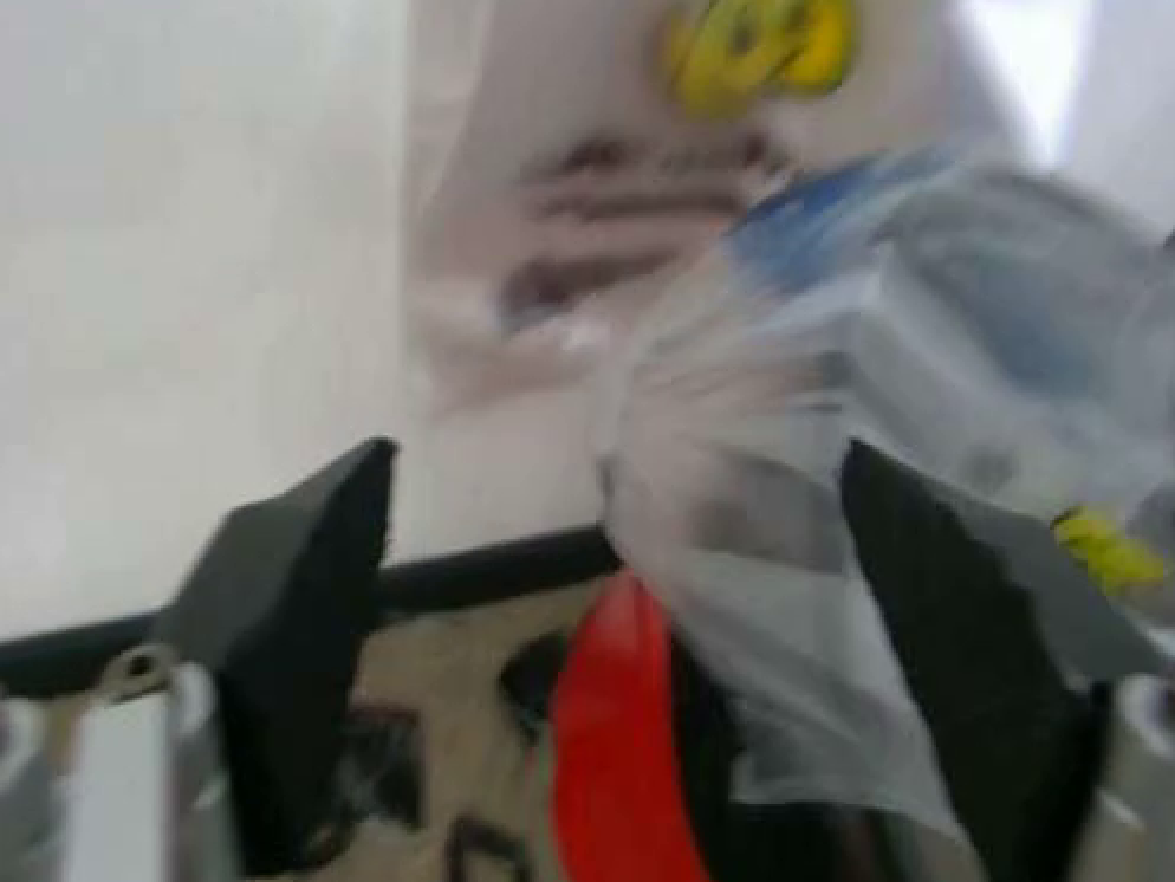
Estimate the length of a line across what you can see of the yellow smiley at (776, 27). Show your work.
Actual span ~ 8.9 cm
Edges: (665, 54), (853, 9)
Span in pixels = sqrt((853 - 665)**2 + (54 - 9)**2) = 193 px
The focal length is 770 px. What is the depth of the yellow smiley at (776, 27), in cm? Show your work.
Depth = focal length * actual span / span in pixels = 770 * 8.9 / 193 = 35.5 cm
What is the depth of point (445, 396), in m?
0.442
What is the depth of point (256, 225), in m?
0.345
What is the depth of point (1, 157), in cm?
29.2
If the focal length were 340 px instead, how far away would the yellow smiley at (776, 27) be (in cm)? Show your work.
Depth = focal length * actual span / span in pixels = 340 * 8.9 / 193 = 15.7 cm
